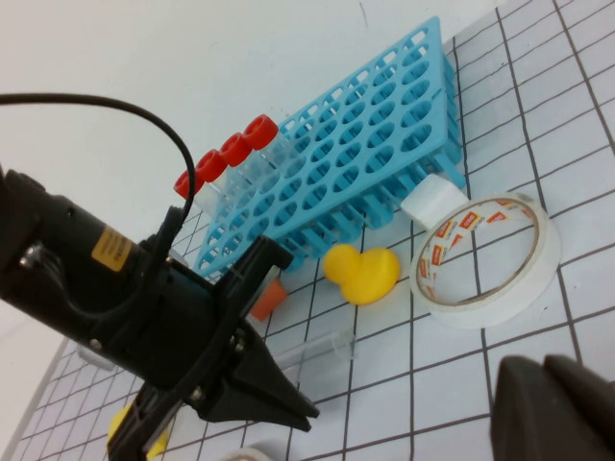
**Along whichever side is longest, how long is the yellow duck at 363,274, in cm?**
Around 5.4 cm long.

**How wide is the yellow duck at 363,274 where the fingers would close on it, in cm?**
Approximately 3.7 cm.

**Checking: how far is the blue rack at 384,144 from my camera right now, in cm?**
The blue rack at 384,144 sits about 44.1 cm away.

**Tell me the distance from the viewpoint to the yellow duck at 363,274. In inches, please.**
It's 16.0 in away.

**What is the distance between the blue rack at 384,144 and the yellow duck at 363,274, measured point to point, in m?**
Roughly 0.105 m in a straight line.

